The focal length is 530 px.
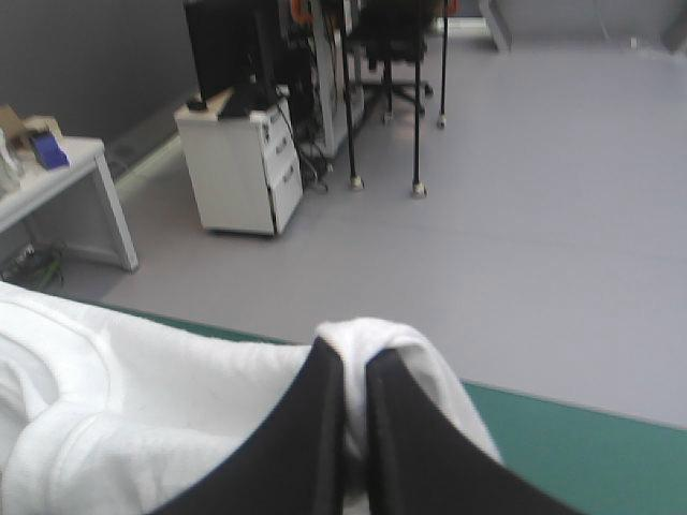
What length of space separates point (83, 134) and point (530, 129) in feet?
7.621

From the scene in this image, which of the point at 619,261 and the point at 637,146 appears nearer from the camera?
the point at 619,261

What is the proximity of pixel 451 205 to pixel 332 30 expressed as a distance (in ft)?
3.513

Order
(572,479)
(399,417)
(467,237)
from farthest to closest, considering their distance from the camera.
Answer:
1. (467,237)
2. (572,479)
3. (399,417)

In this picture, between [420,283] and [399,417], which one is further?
[420,283]

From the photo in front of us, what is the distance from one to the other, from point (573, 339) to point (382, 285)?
643 millimetres

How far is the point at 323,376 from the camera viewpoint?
3.80 inches

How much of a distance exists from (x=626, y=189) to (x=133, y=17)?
103.43 inches

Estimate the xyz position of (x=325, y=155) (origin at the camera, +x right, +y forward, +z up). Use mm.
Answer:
(-88, 2804, 412)

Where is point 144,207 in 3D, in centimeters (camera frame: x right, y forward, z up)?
(-94.7, 254.7, 12.0)

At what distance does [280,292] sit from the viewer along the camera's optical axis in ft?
6.348

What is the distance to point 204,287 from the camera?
2.004 meters

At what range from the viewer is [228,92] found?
2192mm

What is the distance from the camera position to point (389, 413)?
0.276 ft

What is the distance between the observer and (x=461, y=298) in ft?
5.966

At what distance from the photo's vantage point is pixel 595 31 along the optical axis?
396.4 cm

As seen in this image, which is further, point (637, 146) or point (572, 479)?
point (637, 146)

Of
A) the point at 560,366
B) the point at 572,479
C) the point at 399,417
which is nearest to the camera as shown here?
the point at 399,417

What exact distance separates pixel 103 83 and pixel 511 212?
2094mm

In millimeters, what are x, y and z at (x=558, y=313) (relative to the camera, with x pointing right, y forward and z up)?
(700, 1726, -263)

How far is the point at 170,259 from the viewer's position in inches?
85.66

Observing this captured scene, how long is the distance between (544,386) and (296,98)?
1.748 m

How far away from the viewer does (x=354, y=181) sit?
2541 mm
